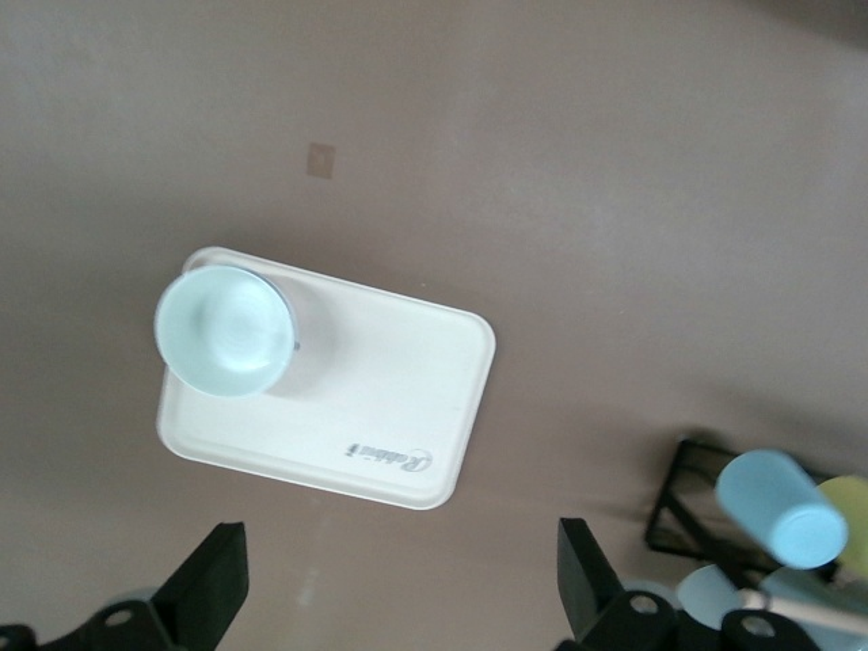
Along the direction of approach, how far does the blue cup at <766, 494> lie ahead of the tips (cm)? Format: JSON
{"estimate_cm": 27.5}
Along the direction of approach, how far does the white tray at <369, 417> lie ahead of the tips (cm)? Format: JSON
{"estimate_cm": 37.5}
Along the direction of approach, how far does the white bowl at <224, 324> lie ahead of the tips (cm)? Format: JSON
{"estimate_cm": 34.2}
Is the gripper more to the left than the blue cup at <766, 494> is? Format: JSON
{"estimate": true}
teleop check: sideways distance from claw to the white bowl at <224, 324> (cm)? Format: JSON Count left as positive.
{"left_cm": 19.5}
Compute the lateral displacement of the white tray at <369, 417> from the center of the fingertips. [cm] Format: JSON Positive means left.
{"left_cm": 6.1}
